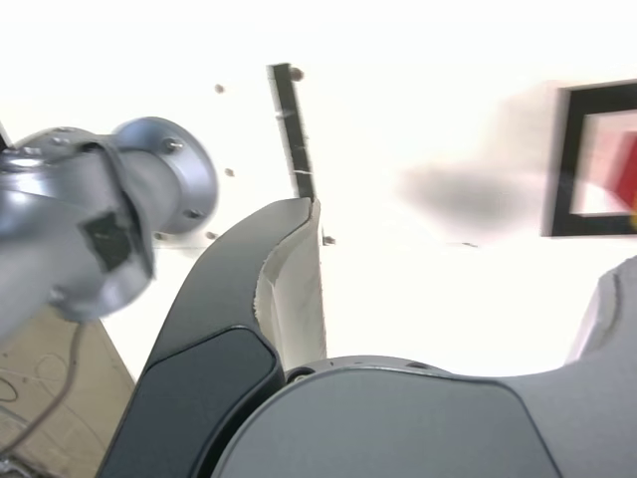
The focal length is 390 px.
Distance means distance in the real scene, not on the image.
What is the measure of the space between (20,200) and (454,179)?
278 mm

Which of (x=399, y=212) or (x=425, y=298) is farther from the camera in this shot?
(x=425, y=298)

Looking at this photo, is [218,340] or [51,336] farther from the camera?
[51,336]

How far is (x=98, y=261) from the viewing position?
243 mm

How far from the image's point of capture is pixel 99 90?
12.59 inches

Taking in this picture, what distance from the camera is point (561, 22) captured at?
0.227 meters

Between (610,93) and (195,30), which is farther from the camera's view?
(195,30)

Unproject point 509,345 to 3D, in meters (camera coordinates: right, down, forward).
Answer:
(0.174, 0.095, 0.348)

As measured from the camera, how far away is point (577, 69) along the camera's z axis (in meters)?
0.236

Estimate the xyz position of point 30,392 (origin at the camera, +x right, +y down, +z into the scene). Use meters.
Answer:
(-1.658, 0.890, 2.235)

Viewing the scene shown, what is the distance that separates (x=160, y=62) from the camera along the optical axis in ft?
0.971

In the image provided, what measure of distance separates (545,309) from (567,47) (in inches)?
7.86

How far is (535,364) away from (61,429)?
2.893 metres

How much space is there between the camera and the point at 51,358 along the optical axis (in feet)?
6.704

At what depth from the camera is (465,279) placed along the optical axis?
326 millimetres

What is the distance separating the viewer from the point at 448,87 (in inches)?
10.15

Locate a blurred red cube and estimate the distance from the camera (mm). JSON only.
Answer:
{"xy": [629, 173], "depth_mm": 256}

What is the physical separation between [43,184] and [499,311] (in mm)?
346
